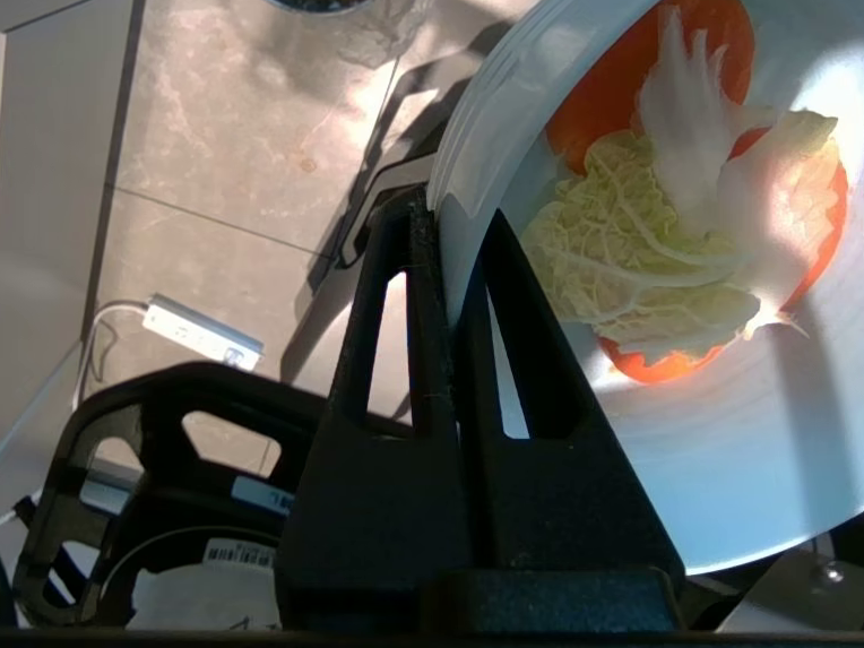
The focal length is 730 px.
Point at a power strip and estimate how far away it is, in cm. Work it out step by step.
Pixel: (171, 318)
Edges: (148, 308), (257, 360)
Size in the image = √((257 − 148)² + (360 − 308)²) = 121 px
True size ≈ 20.9 cm
Depth = focal length × true size / size in the image = 730 × 20.9 / 121 = 126.1 cm
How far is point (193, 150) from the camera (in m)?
1.133
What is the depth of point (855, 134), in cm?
20.1
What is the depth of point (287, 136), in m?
1.102
